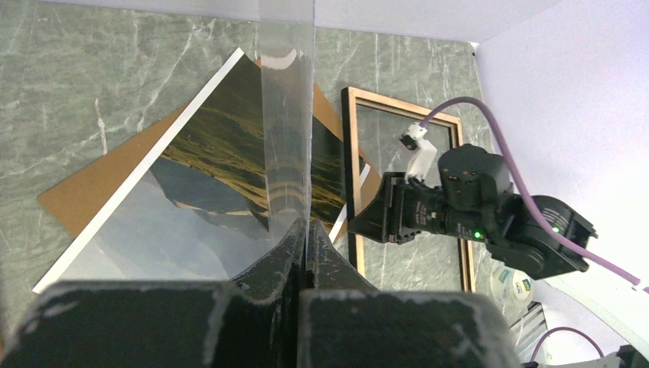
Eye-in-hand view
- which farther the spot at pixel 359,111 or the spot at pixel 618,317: The spot at pixel 359,111
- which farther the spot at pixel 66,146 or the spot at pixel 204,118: The spot at pixel 204,118
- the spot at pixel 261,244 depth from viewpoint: 483 mm
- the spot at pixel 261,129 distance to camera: 505 mm
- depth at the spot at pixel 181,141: 441 mm
